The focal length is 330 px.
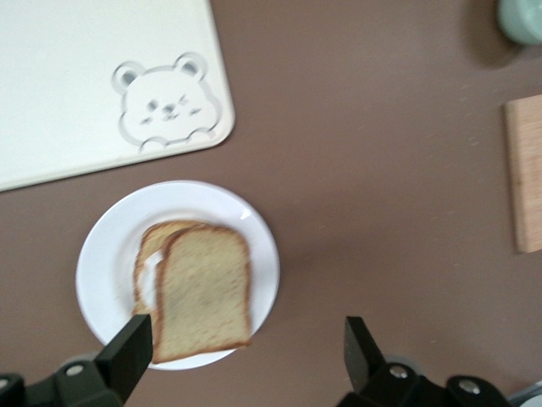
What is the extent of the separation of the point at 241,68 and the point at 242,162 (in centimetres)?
11.6

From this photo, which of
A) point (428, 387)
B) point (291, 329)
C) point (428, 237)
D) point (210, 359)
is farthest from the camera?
point (428, 237)

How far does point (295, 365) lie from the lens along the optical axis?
46.2 centimetres

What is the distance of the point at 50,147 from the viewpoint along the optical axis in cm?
36.3

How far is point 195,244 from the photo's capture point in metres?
0.362

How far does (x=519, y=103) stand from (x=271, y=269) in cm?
44.1

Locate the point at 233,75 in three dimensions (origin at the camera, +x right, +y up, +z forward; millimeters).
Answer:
(-49, 160, 403)

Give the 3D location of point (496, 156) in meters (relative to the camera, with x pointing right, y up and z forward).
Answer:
(0.343, 0.074, 0.498)

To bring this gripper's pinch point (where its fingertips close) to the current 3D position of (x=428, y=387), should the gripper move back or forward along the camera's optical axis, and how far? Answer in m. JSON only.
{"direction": "back", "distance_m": 0.060}

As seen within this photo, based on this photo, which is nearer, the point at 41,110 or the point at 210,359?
the point at 41,110

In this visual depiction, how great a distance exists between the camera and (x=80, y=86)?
363 millimetres

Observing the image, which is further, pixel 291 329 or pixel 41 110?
pixel 291 329

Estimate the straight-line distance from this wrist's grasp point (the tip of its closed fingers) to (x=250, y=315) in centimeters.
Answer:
24.4

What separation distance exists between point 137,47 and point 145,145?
0.110m

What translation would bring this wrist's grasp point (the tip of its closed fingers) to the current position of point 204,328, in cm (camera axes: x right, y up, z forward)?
(-6.7, -8.1, 20.9)

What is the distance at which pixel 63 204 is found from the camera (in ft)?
1.238

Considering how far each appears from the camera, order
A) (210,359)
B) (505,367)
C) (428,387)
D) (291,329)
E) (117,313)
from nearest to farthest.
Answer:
(428,387), (117,313), (210,359), (291,329), (505,367)

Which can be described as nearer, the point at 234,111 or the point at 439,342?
the point at 234,111

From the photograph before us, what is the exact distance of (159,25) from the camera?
375mm

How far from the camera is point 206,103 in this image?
39.5 cm

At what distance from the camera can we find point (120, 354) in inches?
4.68

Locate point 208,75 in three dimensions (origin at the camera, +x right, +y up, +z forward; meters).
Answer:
(-0.077, 0.155, 0.392)

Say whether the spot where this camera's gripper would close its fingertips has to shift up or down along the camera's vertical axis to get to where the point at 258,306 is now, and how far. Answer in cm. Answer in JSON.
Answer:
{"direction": "down", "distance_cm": 6.7}

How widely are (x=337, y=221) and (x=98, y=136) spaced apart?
1.039 feet

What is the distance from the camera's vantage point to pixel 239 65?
0.403 meters

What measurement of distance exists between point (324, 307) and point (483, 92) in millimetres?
392

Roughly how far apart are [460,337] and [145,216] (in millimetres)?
510
